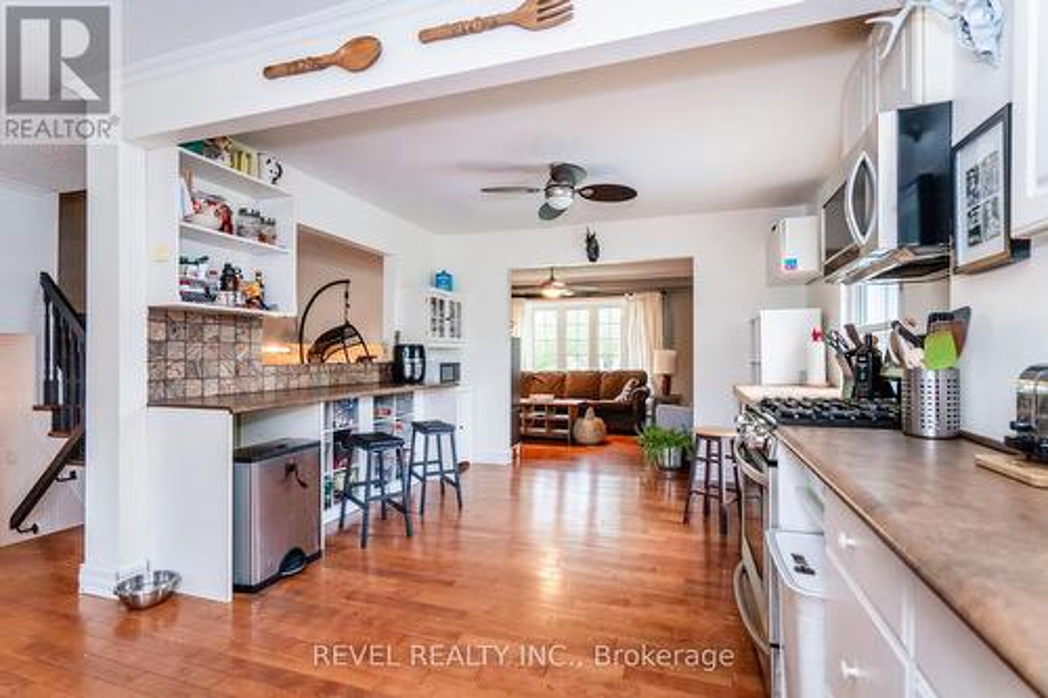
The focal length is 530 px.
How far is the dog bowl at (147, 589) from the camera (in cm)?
235.3
